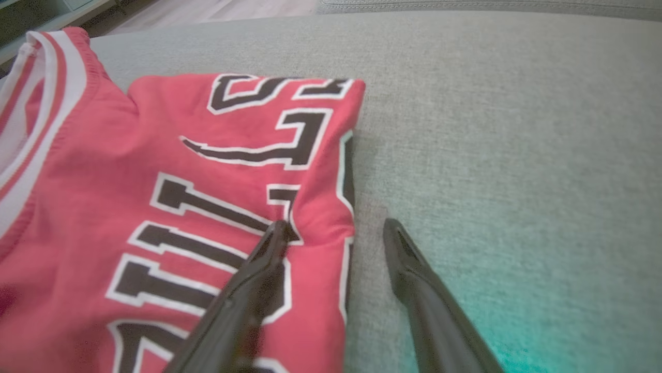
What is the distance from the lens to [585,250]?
80mm

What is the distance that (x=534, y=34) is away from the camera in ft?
0.503

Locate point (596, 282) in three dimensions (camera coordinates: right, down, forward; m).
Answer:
(0.082, 0.023, 0.075)

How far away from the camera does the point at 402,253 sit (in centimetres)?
8.5

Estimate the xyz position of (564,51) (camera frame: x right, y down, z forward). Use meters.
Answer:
(0.136, -0.092, 0.142)

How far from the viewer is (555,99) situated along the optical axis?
0.121 meters

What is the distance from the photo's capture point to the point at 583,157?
3.97 inches

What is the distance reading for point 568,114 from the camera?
114 millimetres

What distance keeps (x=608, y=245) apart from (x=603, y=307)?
0.022m

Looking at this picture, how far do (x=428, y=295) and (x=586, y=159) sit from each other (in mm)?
92

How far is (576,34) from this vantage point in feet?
0.501

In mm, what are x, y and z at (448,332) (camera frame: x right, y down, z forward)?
(29, 31, 64)

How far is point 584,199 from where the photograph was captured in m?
0.091

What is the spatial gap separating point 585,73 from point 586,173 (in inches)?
3.01

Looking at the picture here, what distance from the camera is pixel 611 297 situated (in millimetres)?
73

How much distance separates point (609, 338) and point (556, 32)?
185 millimetres
